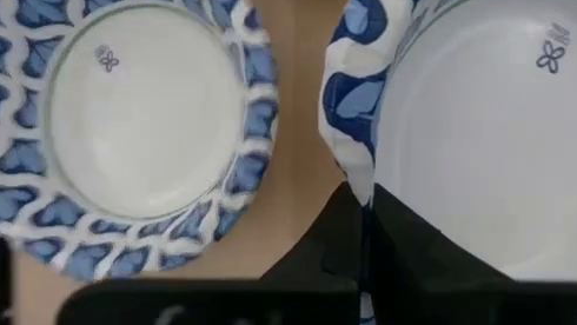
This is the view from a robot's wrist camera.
How far is pixel x=305, y=31 from where the picture was taken, in centimetres? Answer: 21.9 centimetres
Measure pixel x=192, y=151 to pixel x=6, y=194, straight line. Give it in centimetres. Answer: 10.0 centimetres
Which is nearer in depth, pixel x=39, y=285 or pixel x=256, y=184? Answer: pixel x=256, y=184
Find the depth of pixel x=192, y=151. Give it in centimetres. Answer: 23.6 centimetres
camera to pixel x=289, y=199 distance pls
Give it in centimetres. Answer: 22.8 centimetres
How far from the camera would you say pixel x=322, y=53 is, in centimetres? Answer: 21.8 centimetres
